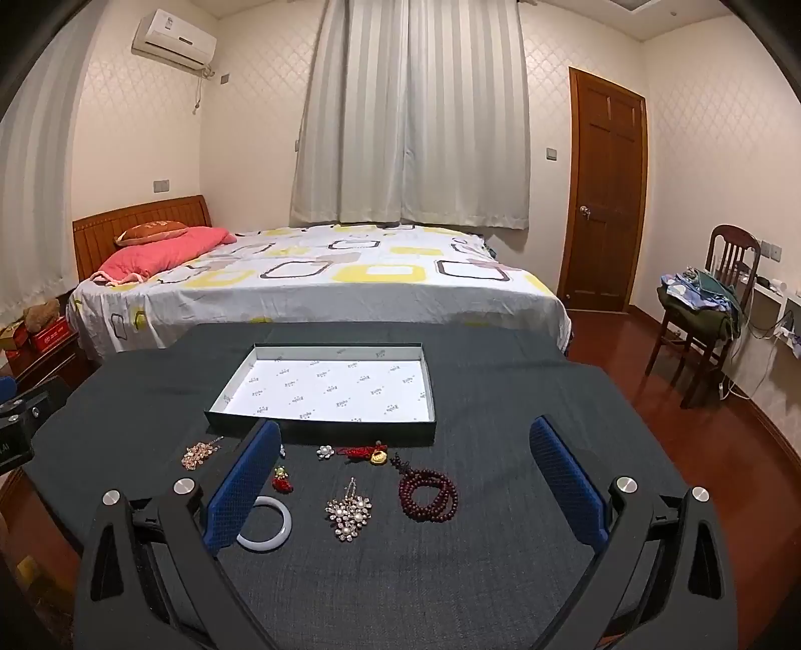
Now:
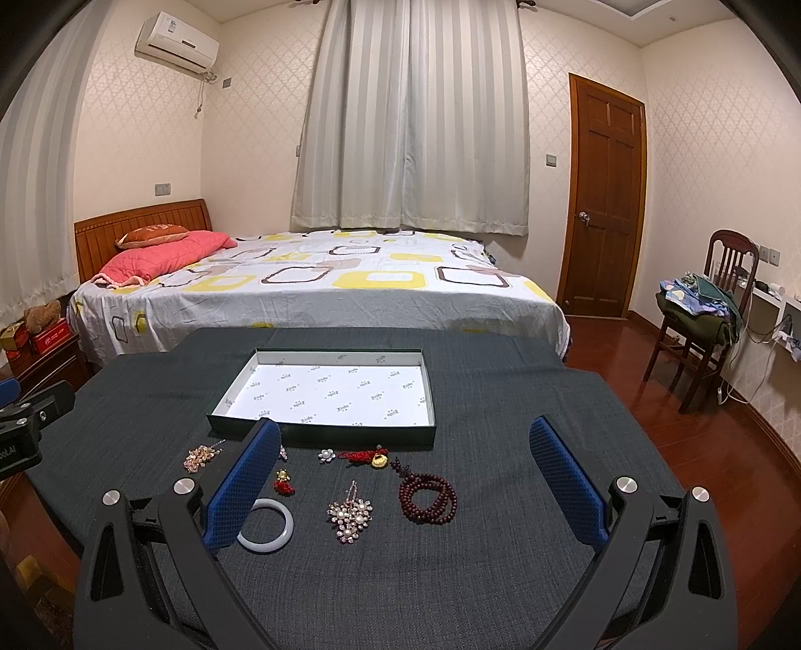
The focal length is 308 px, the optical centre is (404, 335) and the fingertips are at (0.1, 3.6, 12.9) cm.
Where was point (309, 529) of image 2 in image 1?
[308, 527]
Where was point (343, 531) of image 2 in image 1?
[342, 529]
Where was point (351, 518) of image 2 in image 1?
[350, 516]
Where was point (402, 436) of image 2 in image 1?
[402, 432]
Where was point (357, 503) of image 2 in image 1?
[356, 501]
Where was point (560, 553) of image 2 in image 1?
[562, 551]
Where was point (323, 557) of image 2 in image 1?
[321, 555]
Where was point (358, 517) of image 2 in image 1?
[357, 515]
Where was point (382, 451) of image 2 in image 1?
[382, 447]
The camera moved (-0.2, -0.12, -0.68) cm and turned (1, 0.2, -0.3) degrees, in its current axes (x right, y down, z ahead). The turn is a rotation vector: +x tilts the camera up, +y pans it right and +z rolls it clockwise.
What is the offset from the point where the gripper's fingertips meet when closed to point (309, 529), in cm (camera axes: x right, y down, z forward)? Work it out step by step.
Match in image 1: (308, 527)
Lens distortion: too large to triangulate
Depth: about 26.6 cm
Right of the camera: about -10.1 cm
Down from the camera: about 20.6 cm
From the fingertips = (right, down, depth) - fingertips = (-10.1, 20.6, 26.6) - (0.1, 3.6, 12.9) = (-10.2, 17.0, 13.7) cm
Is that point where the fingertips would close? no
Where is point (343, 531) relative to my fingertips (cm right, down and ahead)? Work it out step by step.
Match in image 1: (342, 529)
Lens distortion: too large to triangulate
Depth: about 26.2 cm
Right of the camera: about -6.2 cm
Down from the camera: about 20.0 cm
From the fingertips = (right, down, depth) - fingertips = (-6.2, 20.0, 26.2) - (0.1, 3.6, 12.9) = (-6.3, 16.4, 13.3) cm
Is that point where the fingertips would close? no
